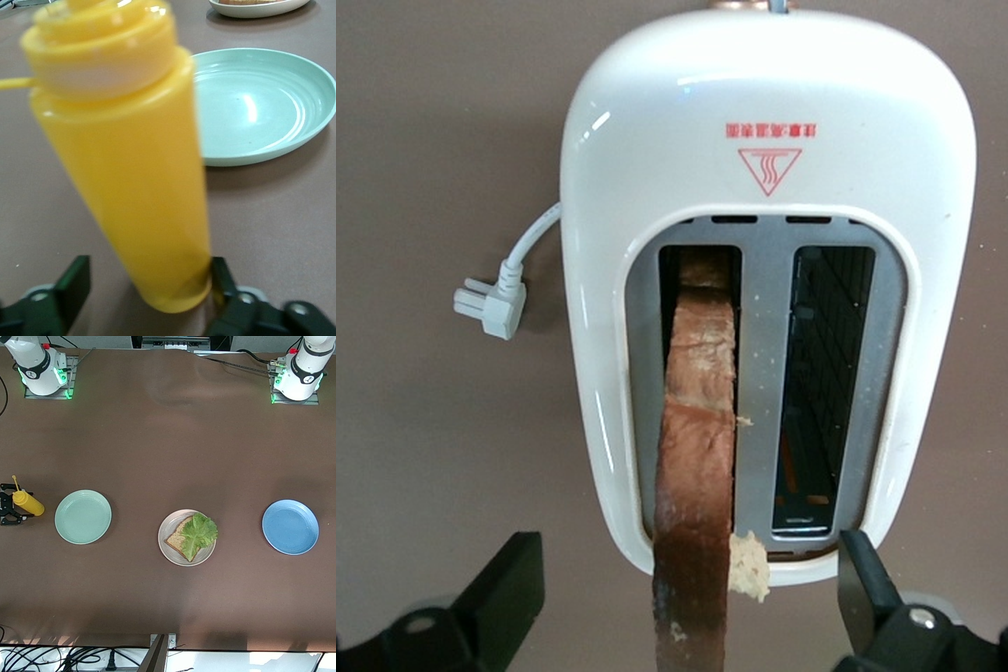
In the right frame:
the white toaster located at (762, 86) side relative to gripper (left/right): right
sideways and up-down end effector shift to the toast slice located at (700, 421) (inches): 0.2 to the right, 1.8 up
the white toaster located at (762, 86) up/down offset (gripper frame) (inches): 5.1 up
